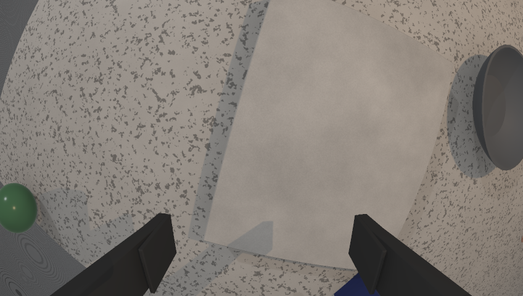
- Where do I need to move, side to side and up and down, to be pointing at the ball located at x=17, y=208 in cm? Roughly is fine. Answer in a sentence.
- Move 25cm left and 3cm down.
- how far forward along the approach axis is the ball located at x=17, y=208 relative to the finger tips
I need it in cm. Roughly is fine. Answer in a sentence.
- I'd say 4cm.
- Does the direction the gripper faces take it within 2.4cm of the box located at x=326, y=133?
- No
